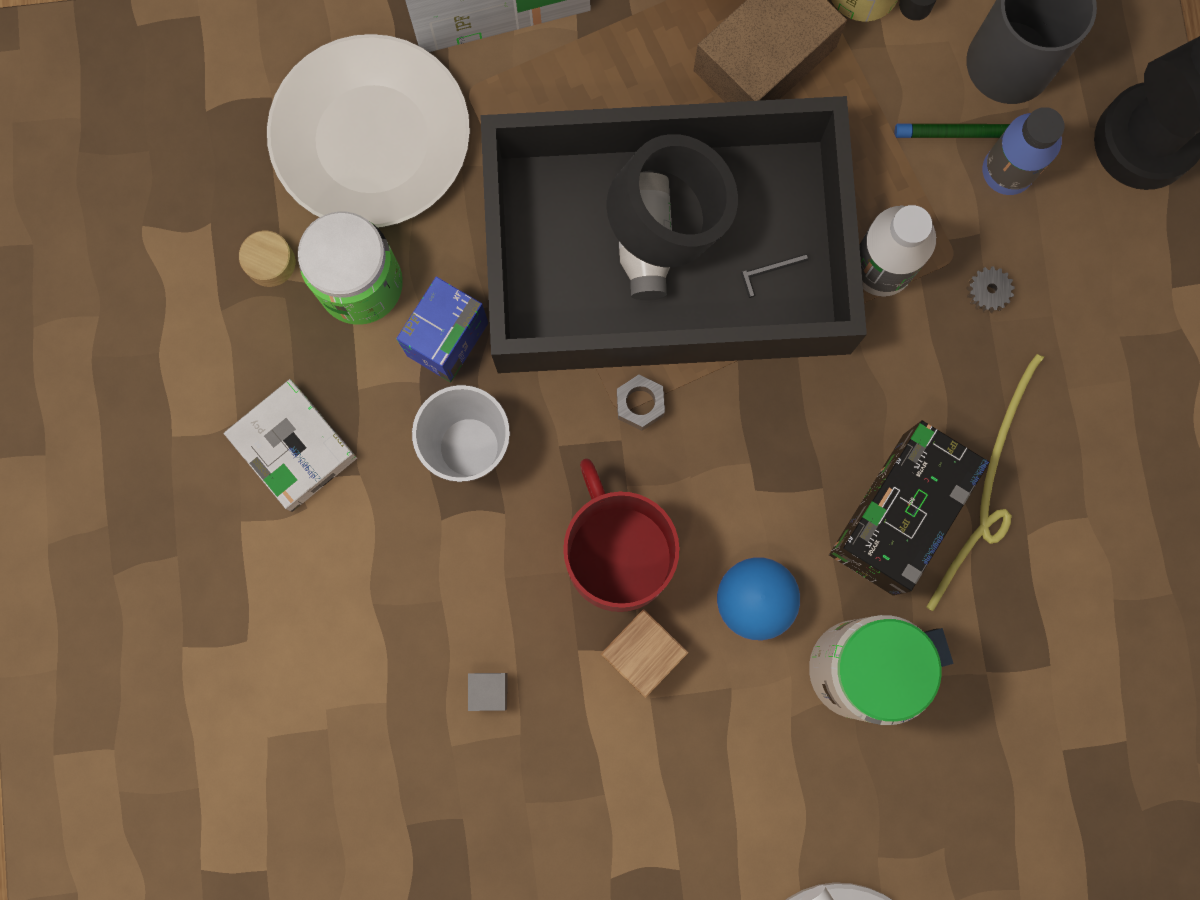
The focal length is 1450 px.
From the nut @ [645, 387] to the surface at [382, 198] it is 1 ft.
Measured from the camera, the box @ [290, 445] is 4 ft away.
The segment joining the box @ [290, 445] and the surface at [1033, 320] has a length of 2 ft.
